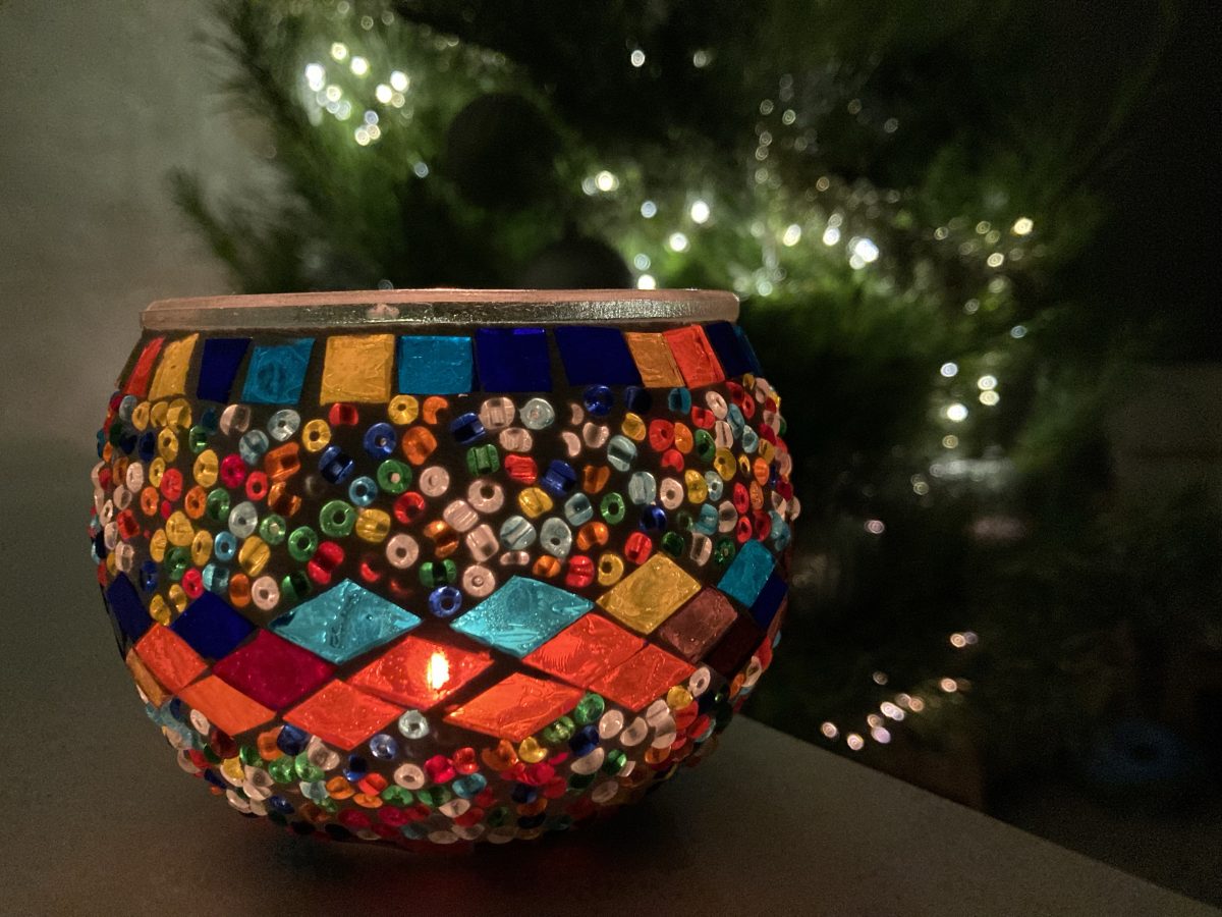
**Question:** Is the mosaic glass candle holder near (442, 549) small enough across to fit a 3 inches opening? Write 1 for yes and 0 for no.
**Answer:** 0

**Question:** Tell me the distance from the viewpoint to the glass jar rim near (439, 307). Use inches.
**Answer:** 7.2

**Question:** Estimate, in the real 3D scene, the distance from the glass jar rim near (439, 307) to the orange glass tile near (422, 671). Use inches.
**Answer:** 2.0

